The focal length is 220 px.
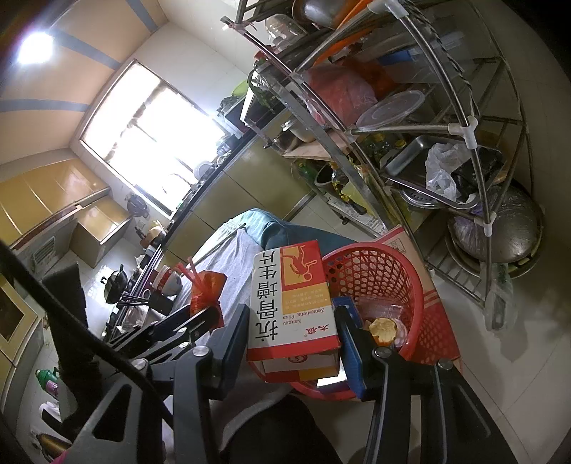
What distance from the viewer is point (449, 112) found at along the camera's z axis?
0.23 metres

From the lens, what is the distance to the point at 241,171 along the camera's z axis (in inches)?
65.18

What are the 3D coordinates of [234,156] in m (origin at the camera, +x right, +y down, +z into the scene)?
(-0.437, -0.764, 1.605)

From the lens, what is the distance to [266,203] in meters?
1.81

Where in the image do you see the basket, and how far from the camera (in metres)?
(386,271), 0.334 metres

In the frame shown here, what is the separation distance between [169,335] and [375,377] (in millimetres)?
197

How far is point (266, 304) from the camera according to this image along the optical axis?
11.7 cm

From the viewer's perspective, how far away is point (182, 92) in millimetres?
1644

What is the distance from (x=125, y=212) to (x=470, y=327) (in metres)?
2.92

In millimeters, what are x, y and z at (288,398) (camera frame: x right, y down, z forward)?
(-1, 250, 315)

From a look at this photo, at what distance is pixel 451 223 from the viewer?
1.688 ft

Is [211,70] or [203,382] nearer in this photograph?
[203,382]

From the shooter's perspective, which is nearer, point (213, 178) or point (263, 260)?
point (263, 260)

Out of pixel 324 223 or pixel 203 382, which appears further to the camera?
pixel 324 223

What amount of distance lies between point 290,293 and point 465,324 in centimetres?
72.7

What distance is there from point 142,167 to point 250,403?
8.357ft

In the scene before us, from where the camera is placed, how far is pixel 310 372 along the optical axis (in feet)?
0.33

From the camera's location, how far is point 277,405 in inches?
11.57
